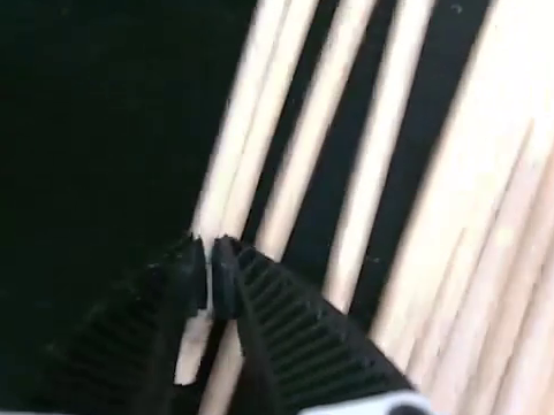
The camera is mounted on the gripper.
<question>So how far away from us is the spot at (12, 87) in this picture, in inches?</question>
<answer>Roughly 4.9in.</answer>
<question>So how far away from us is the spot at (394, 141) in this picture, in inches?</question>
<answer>Roughly 5.1in.</answer>
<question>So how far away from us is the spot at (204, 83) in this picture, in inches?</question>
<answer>Roughly 4.9in.</answer>
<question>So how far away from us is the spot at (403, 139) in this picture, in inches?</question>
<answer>Roughly 5.1in.</answer>
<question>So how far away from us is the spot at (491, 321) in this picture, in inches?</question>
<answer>Roughly 5.5in.</answer>
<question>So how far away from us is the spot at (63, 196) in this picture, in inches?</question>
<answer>Roughly 5.2in.</answer>
